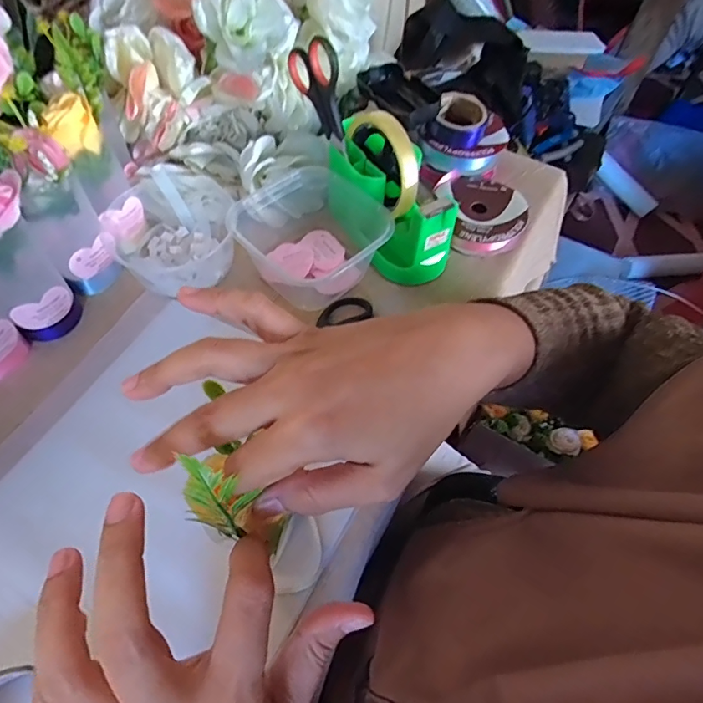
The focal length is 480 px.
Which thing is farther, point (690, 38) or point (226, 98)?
point (690, 38)

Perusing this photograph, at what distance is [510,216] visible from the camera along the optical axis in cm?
47.5

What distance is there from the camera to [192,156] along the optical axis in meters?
0.458

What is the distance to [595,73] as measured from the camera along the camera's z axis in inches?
41.44

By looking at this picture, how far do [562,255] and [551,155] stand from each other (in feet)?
0.978

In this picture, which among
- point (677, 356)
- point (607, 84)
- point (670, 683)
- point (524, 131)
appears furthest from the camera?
point (607, 84)

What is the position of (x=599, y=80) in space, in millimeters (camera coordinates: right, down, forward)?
(536, -586, 1057)

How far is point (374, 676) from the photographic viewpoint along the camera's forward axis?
290mm

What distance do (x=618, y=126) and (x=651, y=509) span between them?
148.6 cm

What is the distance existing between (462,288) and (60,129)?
0.353 metres

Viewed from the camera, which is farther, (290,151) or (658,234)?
(658,234)

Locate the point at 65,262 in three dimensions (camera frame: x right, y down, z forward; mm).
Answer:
(-239, -74, 397)

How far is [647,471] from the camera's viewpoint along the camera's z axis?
26.2cm

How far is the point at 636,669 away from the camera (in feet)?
0.583

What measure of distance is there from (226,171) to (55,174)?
168 mm

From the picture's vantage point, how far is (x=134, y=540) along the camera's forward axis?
16.3 cm

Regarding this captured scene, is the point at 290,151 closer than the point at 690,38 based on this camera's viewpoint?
Yes

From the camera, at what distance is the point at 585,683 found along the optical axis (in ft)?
0.631

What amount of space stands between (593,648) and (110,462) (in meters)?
0.316

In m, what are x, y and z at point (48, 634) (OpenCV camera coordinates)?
(-0.102, 0.095, 0.158)

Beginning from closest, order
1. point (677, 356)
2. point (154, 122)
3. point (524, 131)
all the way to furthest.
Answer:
point (677, 356), point (154, 122), point (524, 131)

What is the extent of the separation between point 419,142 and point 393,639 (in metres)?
0.459

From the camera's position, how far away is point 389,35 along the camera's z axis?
1.158 metres
